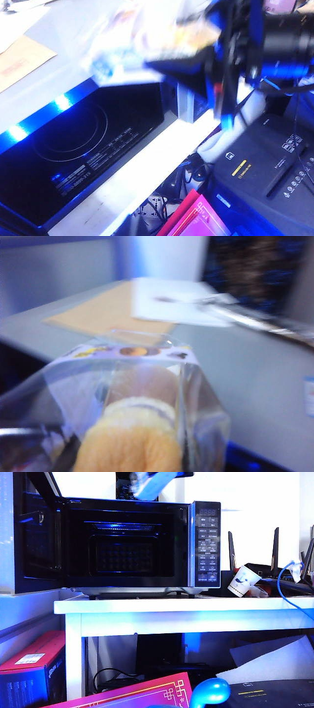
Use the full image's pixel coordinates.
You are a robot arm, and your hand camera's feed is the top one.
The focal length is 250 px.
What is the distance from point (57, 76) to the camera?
1.039 ft

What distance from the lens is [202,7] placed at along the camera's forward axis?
388 millimetres

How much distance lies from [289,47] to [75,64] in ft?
0.811

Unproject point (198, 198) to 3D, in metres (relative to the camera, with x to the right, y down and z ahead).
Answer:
(0.118, 0.225, 0.703)

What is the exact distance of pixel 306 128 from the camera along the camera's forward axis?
810mm

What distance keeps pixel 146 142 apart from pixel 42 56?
0.893ft

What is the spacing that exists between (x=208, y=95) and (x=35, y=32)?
0.976 feet

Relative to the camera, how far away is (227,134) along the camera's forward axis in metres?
0.820

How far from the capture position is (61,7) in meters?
0.424

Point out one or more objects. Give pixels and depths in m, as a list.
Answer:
- brown envelope [8, 68]: 0.332 m

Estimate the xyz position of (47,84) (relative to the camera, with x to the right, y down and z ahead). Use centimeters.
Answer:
(-13.4, -4.1, 30.9)

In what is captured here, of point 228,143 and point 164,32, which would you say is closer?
point 164,32

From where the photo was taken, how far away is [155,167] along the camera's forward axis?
52.0cm

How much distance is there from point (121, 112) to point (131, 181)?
15.2 cm

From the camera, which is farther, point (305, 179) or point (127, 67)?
point (305, 179)

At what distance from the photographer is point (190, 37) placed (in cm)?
25.4

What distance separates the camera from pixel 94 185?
47.5 centimetres

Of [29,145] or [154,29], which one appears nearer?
[154,29]
